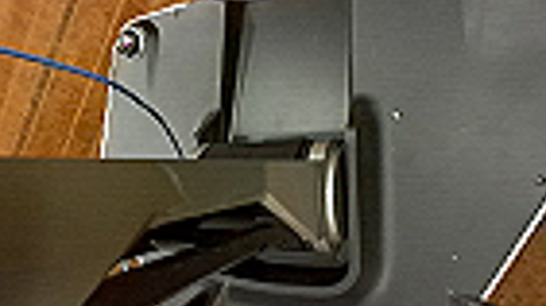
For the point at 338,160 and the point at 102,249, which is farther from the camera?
the point at 338,160
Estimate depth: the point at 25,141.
115.1 centimeters
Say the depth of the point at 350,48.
43.2 centimeters
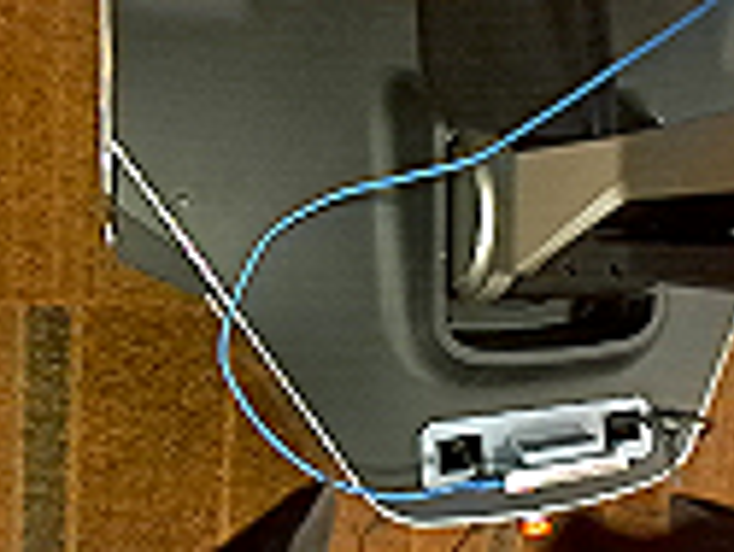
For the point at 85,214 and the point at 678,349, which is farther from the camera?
the point at 85,214
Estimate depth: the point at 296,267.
39.6 centimeters
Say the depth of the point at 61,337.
65.2 centimeters
